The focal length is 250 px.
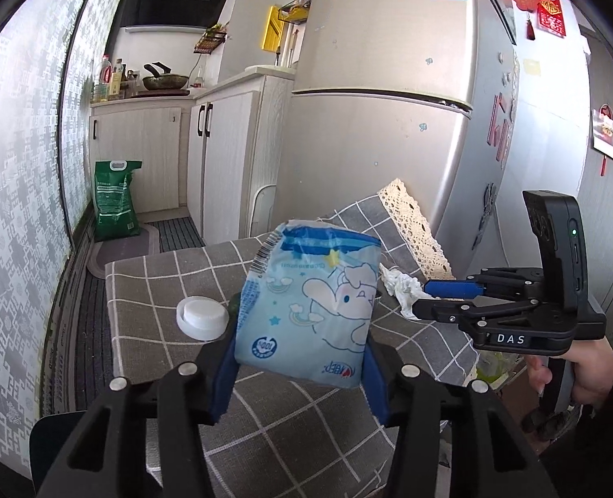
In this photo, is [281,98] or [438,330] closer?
[438,330]

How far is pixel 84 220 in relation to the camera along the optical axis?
0.891 metres

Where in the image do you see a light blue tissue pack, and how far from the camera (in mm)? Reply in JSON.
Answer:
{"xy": [308, 302], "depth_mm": 102}

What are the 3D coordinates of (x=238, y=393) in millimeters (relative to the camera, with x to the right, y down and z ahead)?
(-39, 82, 122)

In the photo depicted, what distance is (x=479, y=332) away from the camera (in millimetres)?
129

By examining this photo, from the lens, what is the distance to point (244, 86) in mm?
573

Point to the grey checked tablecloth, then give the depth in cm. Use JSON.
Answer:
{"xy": [292, 428], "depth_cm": 10.6}

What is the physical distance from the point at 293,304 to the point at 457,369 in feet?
0.560

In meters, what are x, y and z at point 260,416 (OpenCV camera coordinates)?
(-0.023, 0.087, 0.106)

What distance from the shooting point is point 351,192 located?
0.397m

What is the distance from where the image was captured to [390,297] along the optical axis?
240 mm

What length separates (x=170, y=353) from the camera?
131 millimetres

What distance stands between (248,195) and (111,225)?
0.919 meters

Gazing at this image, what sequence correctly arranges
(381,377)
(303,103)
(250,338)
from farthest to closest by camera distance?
(303,103), (250,338), (381,377)

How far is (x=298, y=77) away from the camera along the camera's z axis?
1.526 ft

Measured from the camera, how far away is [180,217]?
53.68 inches

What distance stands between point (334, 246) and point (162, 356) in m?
0.121

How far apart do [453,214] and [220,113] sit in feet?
2.471

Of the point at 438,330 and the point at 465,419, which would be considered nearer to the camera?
the point at 465,419
